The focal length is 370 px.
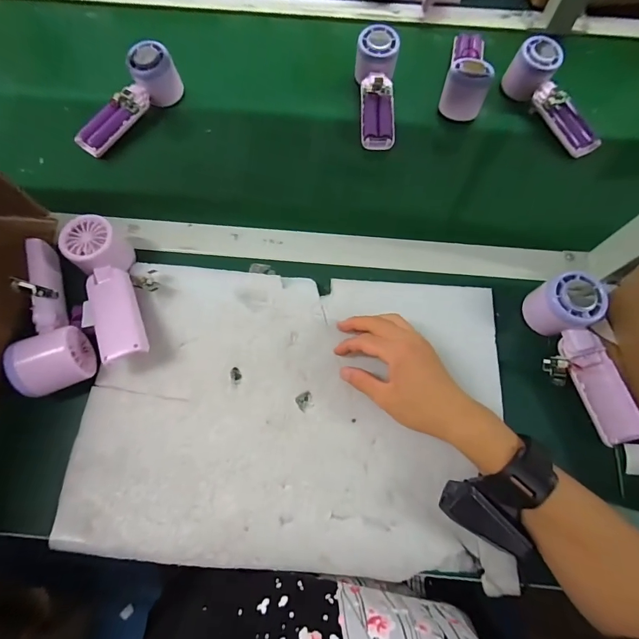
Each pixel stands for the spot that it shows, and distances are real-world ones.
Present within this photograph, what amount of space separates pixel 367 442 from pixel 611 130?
84.0cm

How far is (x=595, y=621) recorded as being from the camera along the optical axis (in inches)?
11.03

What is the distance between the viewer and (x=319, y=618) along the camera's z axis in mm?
246

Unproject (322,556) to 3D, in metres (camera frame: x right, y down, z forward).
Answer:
(0.003, 0.201, 0.310)

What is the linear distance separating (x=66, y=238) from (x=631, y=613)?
57.7 centimetres

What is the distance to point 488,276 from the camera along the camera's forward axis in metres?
0.406

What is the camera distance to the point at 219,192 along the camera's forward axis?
1.950 ft

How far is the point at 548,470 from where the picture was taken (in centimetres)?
28.7

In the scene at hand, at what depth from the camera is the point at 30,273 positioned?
370 millimetres

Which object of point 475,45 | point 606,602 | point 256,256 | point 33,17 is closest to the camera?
point 606,602

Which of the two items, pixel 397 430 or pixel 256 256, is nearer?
pixel 397 430

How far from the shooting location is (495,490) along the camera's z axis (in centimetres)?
29.9

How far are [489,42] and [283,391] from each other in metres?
0.622

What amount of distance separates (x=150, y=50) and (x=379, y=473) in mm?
578

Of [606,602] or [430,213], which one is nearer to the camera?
[606,602]

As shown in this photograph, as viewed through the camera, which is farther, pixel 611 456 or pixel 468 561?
pixel 611 456

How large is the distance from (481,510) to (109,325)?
0.373 m

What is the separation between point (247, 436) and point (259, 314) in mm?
126

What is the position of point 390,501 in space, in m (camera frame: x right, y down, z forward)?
(0.063, 0.163, 0.327)

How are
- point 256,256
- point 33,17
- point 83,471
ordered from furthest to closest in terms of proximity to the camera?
point 33,17
point 256,256
point 83,471

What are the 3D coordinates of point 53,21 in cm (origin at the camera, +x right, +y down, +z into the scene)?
(-63.5, -71.2, 87.4)

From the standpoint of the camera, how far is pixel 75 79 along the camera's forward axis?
965mm

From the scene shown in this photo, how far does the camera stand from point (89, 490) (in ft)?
1.083
